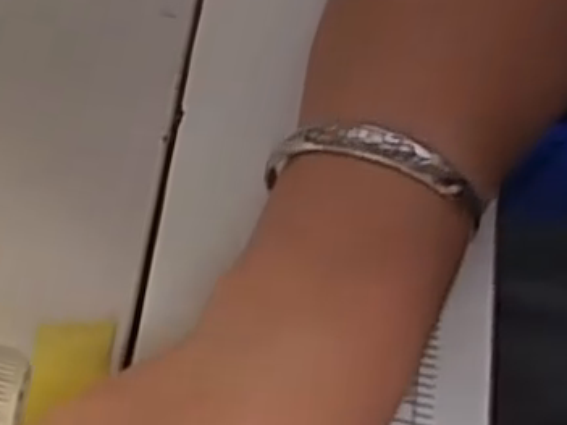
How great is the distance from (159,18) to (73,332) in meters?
0.125

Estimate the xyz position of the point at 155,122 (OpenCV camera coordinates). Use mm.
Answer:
(-46, -32, 370)

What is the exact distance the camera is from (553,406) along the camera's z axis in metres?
0.519

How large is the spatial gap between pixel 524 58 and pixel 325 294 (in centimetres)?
10.7

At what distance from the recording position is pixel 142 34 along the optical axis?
37.9 centimetres

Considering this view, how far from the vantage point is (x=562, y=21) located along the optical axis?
336 millimetres

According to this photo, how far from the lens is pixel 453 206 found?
0.311 metres

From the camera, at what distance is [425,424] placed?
0.339m

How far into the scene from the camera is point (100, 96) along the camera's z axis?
0.363m

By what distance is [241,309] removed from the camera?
288mm

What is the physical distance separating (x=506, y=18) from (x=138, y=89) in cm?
12.4

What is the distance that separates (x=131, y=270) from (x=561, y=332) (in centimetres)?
28.5

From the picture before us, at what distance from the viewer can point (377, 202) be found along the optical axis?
30.2 cm

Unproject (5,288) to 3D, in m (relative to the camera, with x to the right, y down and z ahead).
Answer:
(-0.093, 0.026, 0.343)

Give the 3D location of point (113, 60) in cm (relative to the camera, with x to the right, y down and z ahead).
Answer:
(-6.1, -5.5, 36.7)

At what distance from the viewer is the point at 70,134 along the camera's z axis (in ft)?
1.165
